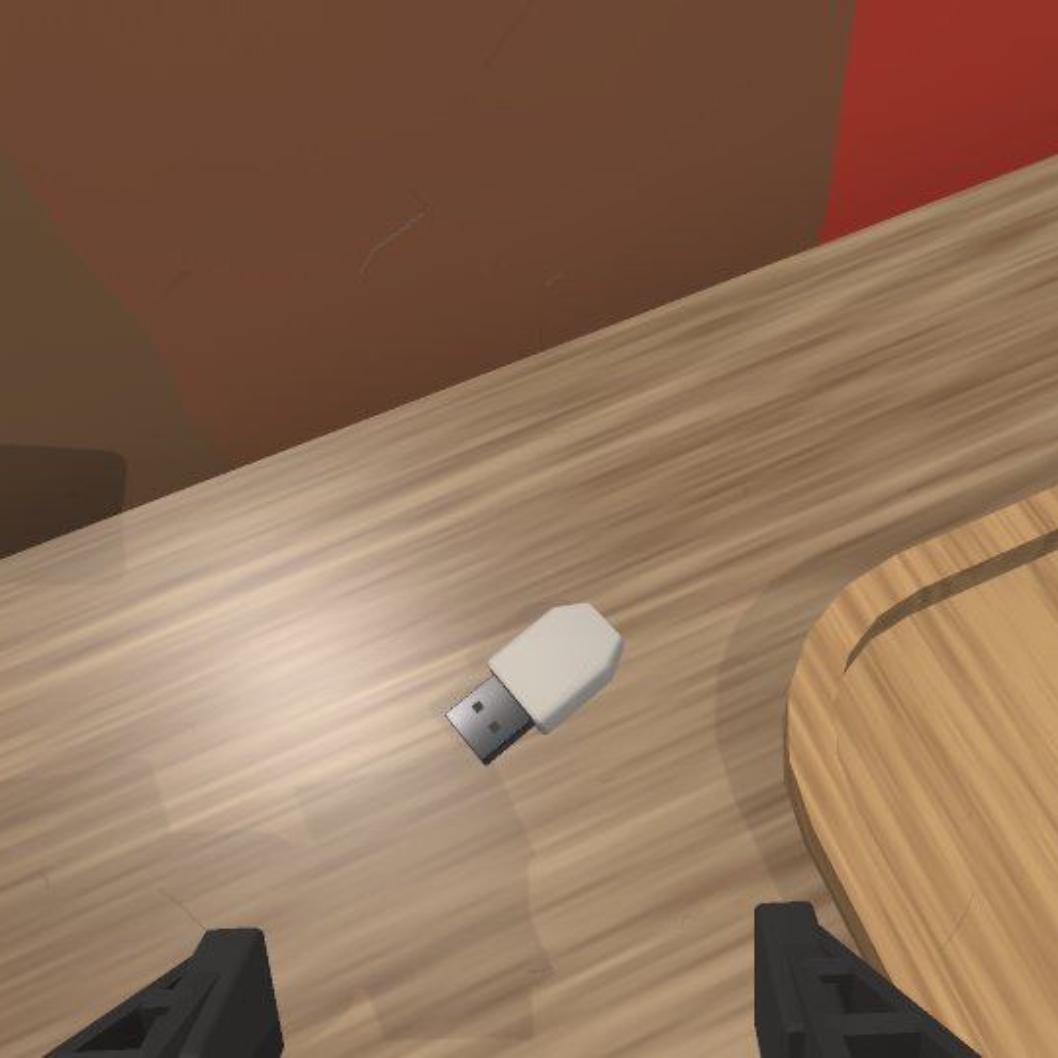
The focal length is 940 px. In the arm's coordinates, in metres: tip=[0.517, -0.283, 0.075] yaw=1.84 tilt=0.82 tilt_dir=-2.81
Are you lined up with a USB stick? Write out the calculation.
USB stick: at (539, 678)
Going straight down, the gripper lands at: (578, 1003)
Offset right in the picture ~ -0.004 m
Offset up in the picture ~ 0.055 m
Picture right, in the arm's axes = (cos(yaw), sin(yaw)) = (cos(1.84), sin(1.84)) = (-0.266, 0.964)
Picture up, in the arm's axes = (-sin(yaw), cos(yaw)) = (-0.964, -0.266)
Move = offset right * picture right + offset up * picture up = -0.004 * (-0.266, 0.964) + 0.055 * (-0.964, -0.266) = (-0.052, -0.018) m
Goal = tip + move = (0.517, -0.283) + (-0.052, -0.018) = (0.465, -0.301) m
Distance to move = sqrt((-0.052)**2 + (-0.018)**2) = 0.055 m
Lined up (within 0.02 m)? 0.055 >= 0.02, so no
